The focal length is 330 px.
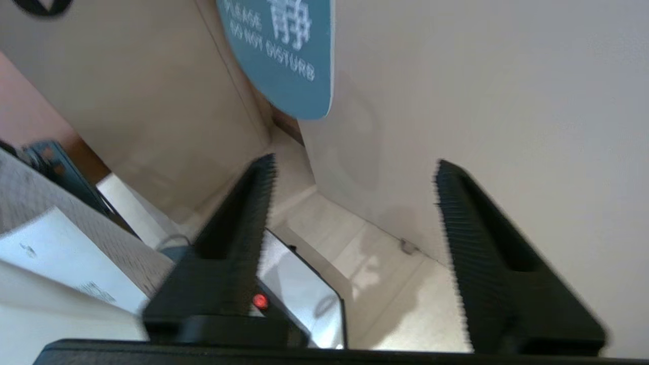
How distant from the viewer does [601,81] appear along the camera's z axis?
0.281 meters

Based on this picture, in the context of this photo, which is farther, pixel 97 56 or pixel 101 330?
pixel 97 56

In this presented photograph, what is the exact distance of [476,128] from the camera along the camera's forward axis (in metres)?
0.414

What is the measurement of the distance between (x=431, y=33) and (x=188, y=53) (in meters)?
0.644

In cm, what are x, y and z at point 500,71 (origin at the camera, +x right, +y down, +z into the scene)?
(18.5, -11.8, 33.4)

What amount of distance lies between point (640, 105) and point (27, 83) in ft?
2.887

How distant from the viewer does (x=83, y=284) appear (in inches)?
9.39

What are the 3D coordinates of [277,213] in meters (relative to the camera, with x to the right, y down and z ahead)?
(-0.147, 0.091, 1.039)

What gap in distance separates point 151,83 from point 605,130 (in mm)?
832

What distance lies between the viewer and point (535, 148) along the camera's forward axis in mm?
380

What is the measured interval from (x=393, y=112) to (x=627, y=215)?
1.034 feet

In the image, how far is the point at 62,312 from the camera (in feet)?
0.739

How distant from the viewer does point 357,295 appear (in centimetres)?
87.1

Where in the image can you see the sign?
(288, 60)

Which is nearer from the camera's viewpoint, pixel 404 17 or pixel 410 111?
pixel 404 17

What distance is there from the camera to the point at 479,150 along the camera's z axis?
0.442 meters

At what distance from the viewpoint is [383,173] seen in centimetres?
66.8
